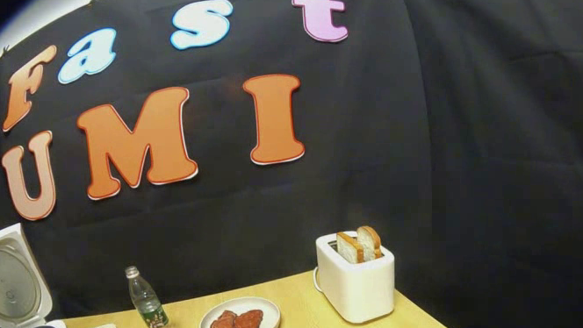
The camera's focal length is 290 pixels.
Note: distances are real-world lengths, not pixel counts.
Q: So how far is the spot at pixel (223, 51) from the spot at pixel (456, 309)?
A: roughly 123.2 cm
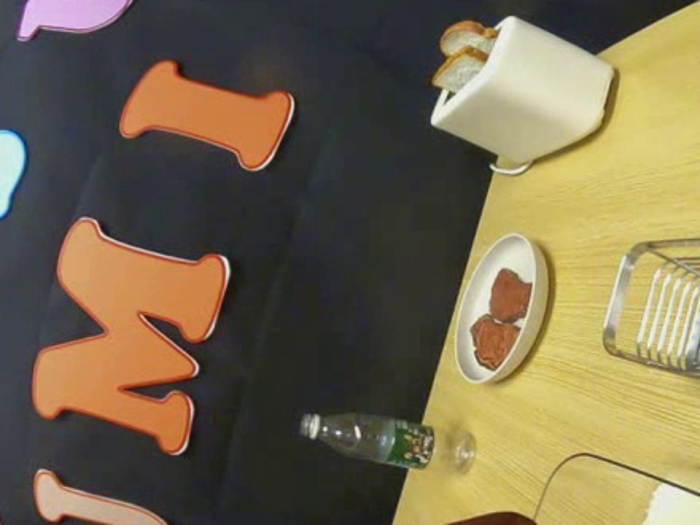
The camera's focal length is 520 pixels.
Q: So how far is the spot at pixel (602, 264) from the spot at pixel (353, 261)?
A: roughly 44.1 cm
